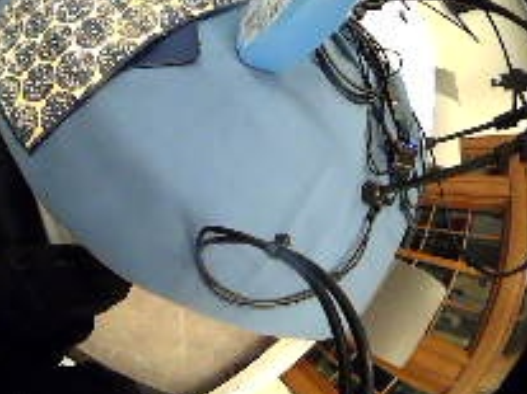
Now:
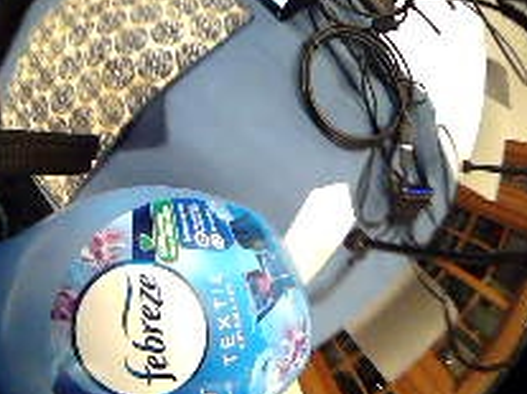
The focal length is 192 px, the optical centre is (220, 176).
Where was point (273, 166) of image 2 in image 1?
[300, 101]
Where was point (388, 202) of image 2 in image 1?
[386, 158]
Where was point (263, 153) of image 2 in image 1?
[290, 89]
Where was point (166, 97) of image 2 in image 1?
[200, 25]
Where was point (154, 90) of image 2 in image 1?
[188, 15]
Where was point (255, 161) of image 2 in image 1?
[285, 94]
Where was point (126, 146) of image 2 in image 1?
[147, 60]
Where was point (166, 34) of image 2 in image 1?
out of view
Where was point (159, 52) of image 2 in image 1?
out of view
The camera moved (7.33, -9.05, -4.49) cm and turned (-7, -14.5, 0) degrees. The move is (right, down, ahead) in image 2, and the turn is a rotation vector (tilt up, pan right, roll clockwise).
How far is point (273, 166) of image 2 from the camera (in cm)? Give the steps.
In image 1: (300, 101)
Lens distortion: too large to triangulate
Depth ≈ 19.5 cm
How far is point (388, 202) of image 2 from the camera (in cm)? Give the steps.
In image 1: (386, 158)
Lens distortion: too large to triangulate
Depth ≈ 20.1 cm
